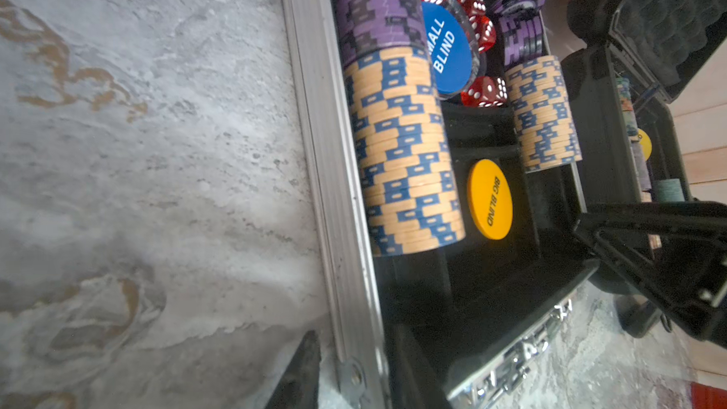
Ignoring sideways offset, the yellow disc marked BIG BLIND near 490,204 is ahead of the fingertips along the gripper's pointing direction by 8.0 centimetres.
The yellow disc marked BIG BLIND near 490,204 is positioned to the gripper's right.
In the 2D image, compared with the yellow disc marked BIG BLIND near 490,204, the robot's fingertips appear lower.
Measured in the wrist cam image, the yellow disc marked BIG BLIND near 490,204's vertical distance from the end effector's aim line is 0.3 centimetres up.
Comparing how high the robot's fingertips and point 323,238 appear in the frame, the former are lower.
